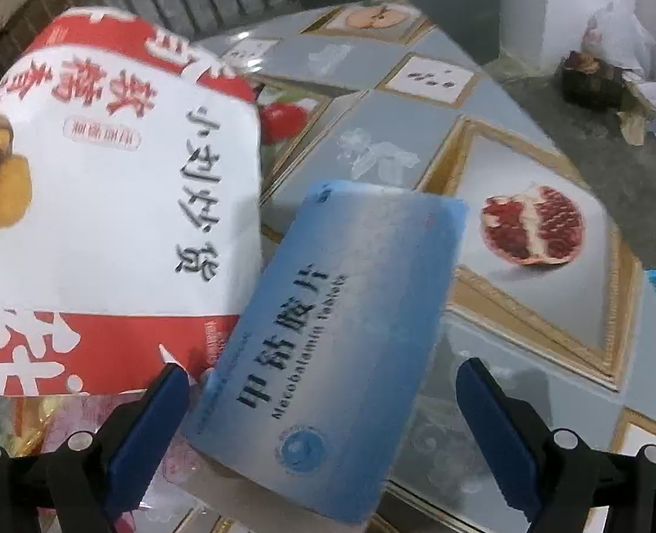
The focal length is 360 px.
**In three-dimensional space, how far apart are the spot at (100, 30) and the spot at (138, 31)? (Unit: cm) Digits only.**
2.2

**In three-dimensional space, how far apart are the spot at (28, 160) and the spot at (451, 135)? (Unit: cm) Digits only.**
22.7

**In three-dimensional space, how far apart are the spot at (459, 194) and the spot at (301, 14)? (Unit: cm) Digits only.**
35.1

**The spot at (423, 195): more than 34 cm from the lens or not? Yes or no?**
no

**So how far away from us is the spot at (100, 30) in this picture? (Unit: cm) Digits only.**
11.6

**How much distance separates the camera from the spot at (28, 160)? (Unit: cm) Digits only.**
9.2

